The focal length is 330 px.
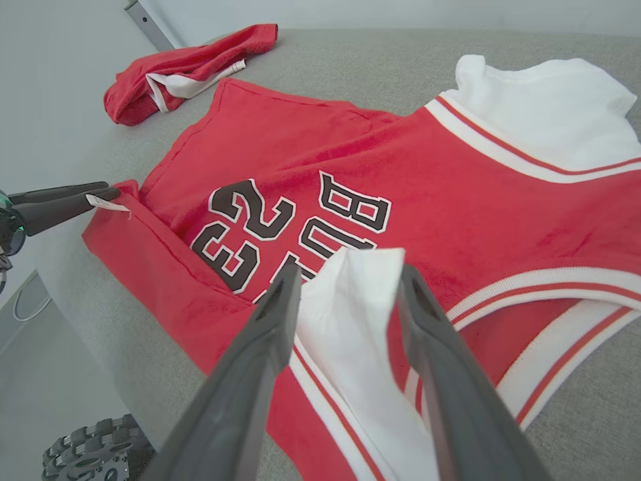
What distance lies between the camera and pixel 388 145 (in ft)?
0.770

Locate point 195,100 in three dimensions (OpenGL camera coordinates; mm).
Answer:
(-160, 181, -440)

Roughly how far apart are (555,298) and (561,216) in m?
0.045

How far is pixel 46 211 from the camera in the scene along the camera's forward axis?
1.011ft

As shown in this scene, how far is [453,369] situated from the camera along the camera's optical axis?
0.067 m

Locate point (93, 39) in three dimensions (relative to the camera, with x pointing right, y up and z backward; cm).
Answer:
(-58.3, 51.6, -87.6)

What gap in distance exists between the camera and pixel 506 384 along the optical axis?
0.484 feet

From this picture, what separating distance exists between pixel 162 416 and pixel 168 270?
0.108 meters

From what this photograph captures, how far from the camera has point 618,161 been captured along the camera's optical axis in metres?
0.160

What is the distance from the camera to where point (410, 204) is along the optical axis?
8.32 inches

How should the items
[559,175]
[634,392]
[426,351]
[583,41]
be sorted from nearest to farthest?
[426,351]
[634,392]
[559,175]
[583,41]

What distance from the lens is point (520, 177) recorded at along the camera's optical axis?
0.186 metres

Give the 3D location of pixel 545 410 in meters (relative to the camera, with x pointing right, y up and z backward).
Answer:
(0.103, -0.078, -0.138)

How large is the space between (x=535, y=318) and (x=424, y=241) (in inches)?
2.85

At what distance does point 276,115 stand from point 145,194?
162mm

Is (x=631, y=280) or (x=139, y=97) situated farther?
(x=139, y=97)

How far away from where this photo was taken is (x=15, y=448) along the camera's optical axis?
822 mm

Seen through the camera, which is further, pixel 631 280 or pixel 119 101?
pixel 119 101

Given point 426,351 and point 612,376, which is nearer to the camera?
point 426,351

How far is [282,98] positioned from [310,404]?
0.938 feet

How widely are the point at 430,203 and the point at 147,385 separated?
0.256m

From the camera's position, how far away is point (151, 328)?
0.939ft

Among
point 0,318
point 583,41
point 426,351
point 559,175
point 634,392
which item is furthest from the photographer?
point 0,318
